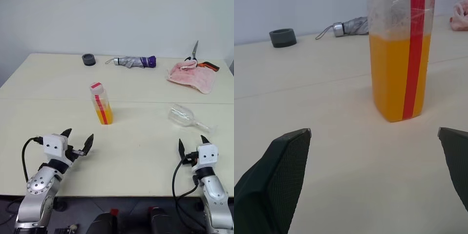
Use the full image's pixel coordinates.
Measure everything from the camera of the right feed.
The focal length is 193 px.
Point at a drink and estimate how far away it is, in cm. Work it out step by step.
Pixel: (398, 77)
Endpoints: (370, 61), (428, 61)
Size in pixels = 428 - 370 = 58 px
Physical size ≈ 5.6 cm
Distance = focal length * physical size / size in pixels = 193 * 5.6 / 58 = 18.6 cm
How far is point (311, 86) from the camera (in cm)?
28.2
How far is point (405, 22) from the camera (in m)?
0.149
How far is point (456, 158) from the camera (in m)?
0.086
